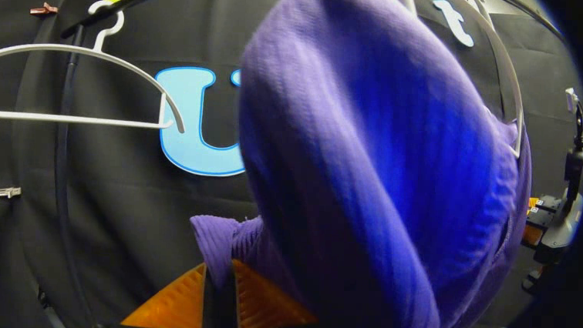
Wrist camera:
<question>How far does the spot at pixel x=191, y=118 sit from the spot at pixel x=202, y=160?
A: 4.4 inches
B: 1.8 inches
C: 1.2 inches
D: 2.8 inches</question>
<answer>A: 4.4 inches</answer>
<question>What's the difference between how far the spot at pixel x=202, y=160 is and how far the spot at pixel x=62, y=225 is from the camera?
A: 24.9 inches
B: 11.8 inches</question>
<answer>B: 11.8 inches</answer>
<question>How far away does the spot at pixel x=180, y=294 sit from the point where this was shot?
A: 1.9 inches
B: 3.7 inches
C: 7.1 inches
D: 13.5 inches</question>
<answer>B: 3.7 inches</answer>
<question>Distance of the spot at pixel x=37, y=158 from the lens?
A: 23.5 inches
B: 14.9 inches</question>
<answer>B: 14.9 inches</answer>
